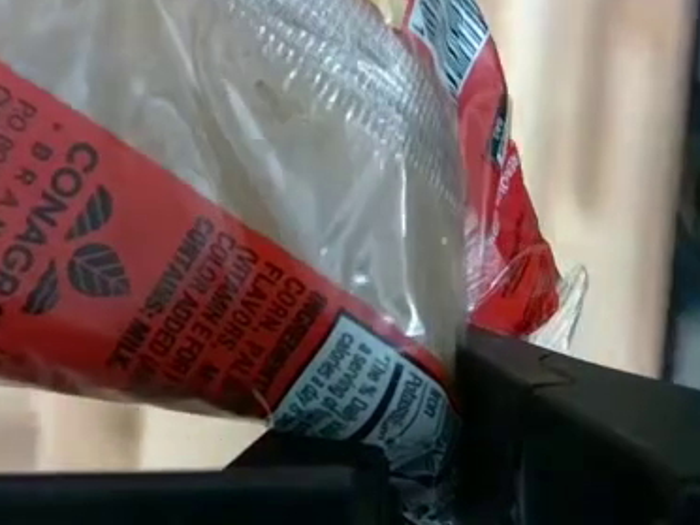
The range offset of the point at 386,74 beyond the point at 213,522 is 4.5 centimeters.
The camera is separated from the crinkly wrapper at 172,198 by 6.8 centimeters.
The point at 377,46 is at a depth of 8.3 centimeters.
